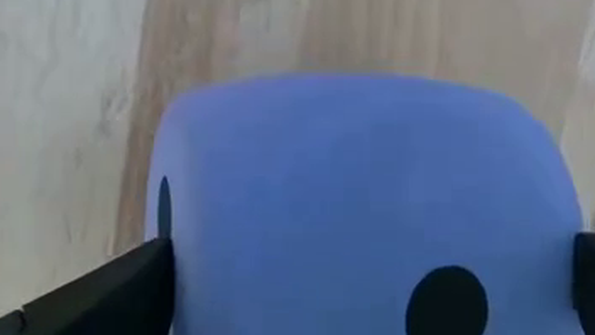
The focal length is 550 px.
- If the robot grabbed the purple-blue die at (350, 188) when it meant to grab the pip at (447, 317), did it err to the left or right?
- Left.
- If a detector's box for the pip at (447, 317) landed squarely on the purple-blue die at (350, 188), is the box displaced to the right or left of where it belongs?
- Left.
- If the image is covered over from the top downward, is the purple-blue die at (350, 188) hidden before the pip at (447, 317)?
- Yes.
